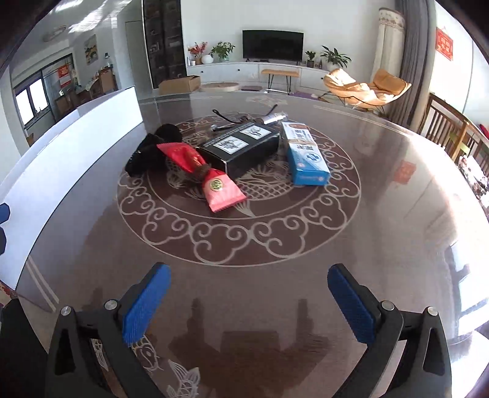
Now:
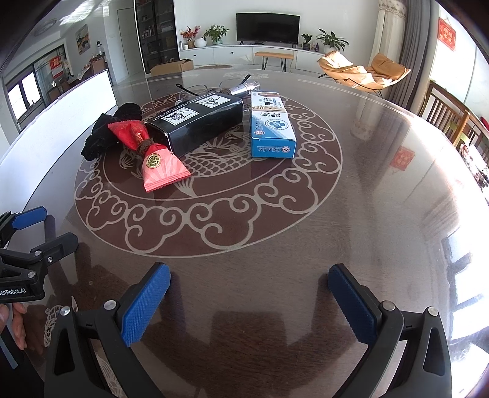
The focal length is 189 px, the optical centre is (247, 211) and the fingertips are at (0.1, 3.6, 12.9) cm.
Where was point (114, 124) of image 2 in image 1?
[163, 145]
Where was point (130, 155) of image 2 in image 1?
[179, 176]
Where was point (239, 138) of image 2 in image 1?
[279, 167]
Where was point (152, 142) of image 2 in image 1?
[210, 167]
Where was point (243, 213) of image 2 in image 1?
[295, 230]
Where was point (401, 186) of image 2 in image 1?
[404, 200]
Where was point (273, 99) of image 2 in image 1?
[302, 132]
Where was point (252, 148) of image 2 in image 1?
[295, 177]
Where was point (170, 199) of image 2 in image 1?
[232, 218]
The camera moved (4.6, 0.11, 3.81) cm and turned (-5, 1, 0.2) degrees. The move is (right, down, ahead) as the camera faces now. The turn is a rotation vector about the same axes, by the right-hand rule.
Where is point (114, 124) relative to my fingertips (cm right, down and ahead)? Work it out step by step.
Match in image 1: (163, 145)
Lens distortion: too large to triangulate
Depth: about 16.1 cm
Right of the camera: about -15.6 cm
Down from the camera: about -10.1 cm
Offset = (right, down, depth) - fingertips = (-15.6, -10.1, 16.1) - (0.1, 3.6, 12.9) = (-15.7, -13.7, 3.2) cm
Between the fingers? no
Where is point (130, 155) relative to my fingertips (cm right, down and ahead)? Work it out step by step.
Match in image 1: (179, 176)
Lens distortion: too large to triangulate
Depth: about 18.6 cm
Right of the camera: about -13.9 cm
Down from the camera: about -6.6 cm
Offset = (right, down, depth) - fingertips = (-13.9, -6.6, 18.6) - (0.1, 3.6, 12.9) = (-14.0, -10.2, 5.7) cm
Between the fingers? no
